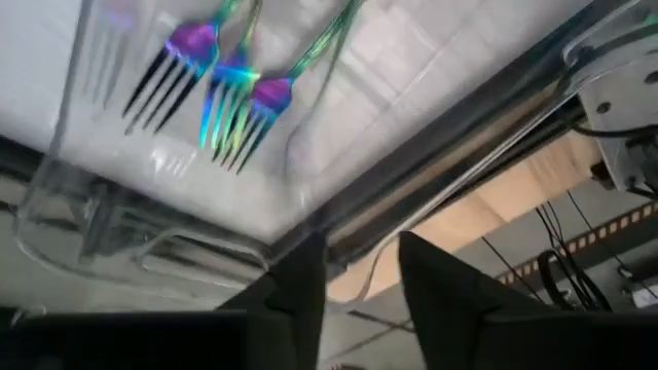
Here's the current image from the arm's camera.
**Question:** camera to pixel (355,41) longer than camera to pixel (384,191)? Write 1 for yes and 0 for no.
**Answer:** 0

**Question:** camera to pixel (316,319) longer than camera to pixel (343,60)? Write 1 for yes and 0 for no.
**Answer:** 0

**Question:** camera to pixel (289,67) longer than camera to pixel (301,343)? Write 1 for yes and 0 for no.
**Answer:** 1

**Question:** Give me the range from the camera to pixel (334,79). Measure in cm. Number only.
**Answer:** 22.6

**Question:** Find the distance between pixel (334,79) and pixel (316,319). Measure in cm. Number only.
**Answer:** 17.8

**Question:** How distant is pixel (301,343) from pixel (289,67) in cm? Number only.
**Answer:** 18.4

